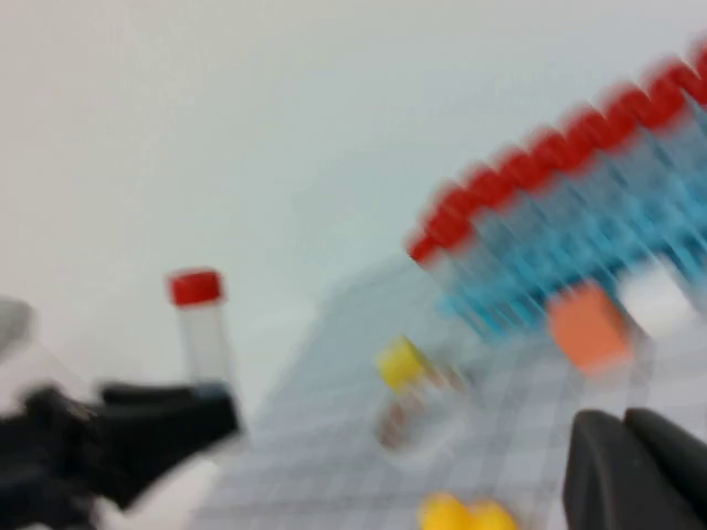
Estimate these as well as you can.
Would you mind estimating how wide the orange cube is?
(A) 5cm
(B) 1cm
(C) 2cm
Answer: A
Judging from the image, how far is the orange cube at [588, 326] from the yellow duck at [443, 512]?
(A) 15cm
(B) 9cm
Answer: A
